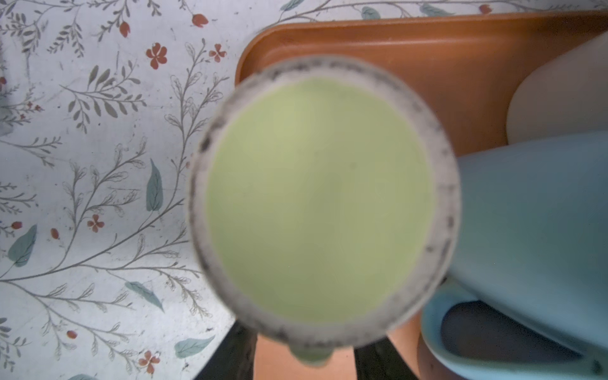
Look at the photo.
<question>Scanning this image left to right, as in English, would you reach the orange tray near (463, 60) after or before the centre?
A: before
B: after</question>
<answer>B: after</answer>
<question>Quick one, camera's view: which side of the blue mug near (530, 259) is closer to the gripper, right or left?
A: left
B: right</question>
<answer>A: left</answer>
